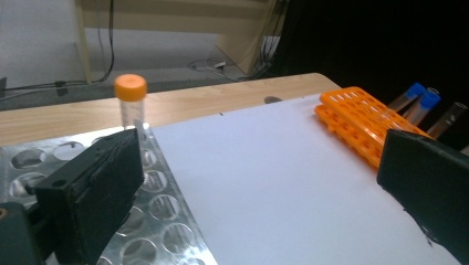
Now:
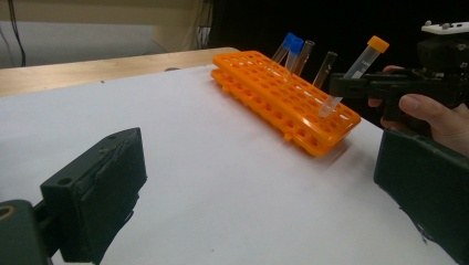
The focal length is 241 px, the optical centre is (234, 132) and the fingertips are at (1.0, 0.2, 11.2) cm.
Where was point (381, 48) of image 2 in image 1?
out of view
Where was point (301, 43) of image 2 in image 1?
[437, 100]
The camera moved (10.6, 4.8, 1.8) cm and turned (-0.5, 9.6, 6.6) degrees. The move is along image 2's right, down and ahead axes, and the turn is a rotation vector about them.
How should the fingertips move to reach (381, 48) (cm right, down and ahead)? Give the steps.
Same point in image 1: out of view, so can't triangulate
Estimated depth: about 26.5 cm
Right of the camera: about 16.3 cm
Down from the camera: about -9.4 cm
Offset = (right, down, depth) - fingertips = (16.3, -9.4, 26.5) - (1.0, 0.2, 11.2) = (15.3, -9.6, 15.3) cm
Between the fingers? no
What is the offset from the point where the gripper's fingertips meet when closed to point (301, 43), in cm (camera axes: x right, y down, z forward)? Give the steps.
Same point in image 1: (437, 100)
Lens distortion: small
Corrected for the turn = (437, 100) rotated by (0.5, -9.6, -6.6) degrees = (372, 83)
Shift in x = 372 - 301 = 71 px
Pixels from centre = 372 - 234 = 138 px
Depth = (focal length * move right - pixels from centre * move ahead) / shift = (241 * 10.6 - 138 * 1.8) / 71 = (2554.6 - 248.4) / 71 = 2306.2 / 71 = 32.5 cm
Right of the camera: about 9.1 cm
Down from the camera: about -12.1 cm
Offset = (right, down, depth) - fingertips = (9.1, -12.1, 32.5) - (1.0, 0.2, 11.2) = (8.1, -12.3, 21.3) cm
Between the fingers? no
